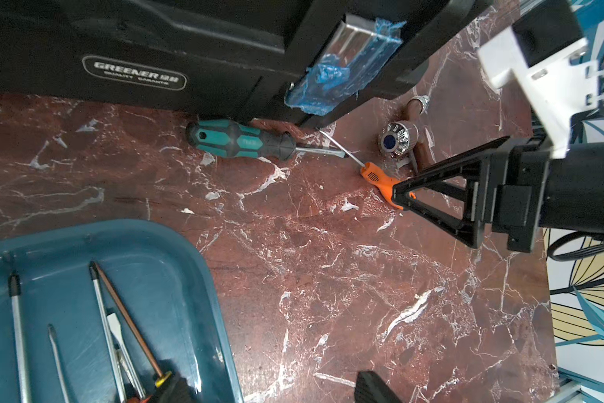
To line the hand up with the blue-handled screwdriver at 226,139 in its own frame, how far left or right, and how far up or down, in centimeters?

3.7 cm to the left / 5.5 cm up

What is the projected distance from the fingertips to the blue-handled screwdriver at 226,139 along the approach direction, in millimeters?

166 mm

